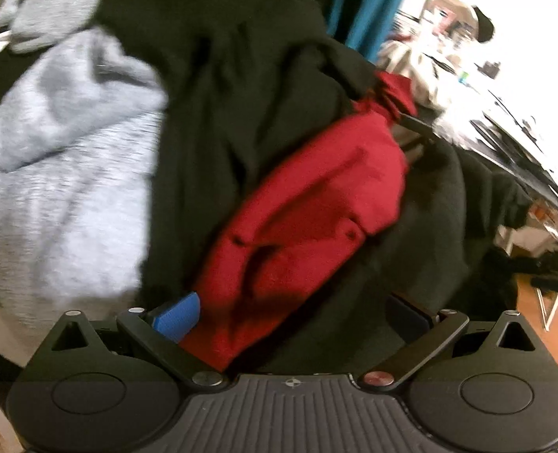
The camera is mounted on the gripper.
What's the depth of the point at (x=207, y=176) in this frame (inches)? 5.9 in
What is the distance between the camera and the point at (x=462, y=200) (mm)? 247 mm
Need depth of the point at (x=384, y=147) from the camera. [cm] 23.0 cm
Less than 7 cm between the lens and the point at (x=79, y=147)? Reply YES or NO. NO
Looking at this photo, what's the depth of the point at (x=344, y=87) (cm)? 22.4 cm
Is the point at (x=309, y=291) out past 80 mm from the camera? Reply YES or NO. YES
